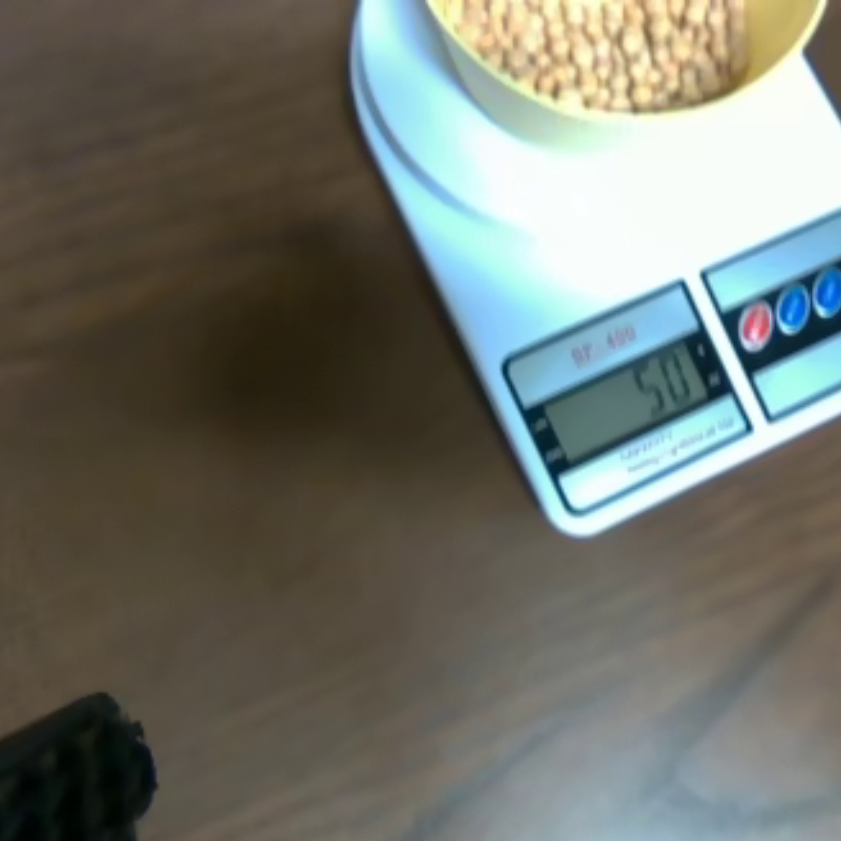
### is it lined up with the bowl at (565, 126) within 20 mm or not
No.

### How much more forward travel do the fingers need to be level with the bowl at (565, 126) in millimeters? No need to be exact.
Approx. 171 mm.

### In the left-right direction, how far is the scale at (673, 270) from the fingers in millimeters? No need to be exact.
42 mm right.

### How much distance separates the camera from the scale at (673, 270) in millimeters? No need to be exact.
Approx. 273 mm.

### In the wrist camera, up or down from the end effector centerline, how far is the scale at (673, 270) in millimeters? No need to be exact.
8 mm up.

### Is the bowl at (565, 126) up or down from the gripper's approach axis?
Up.

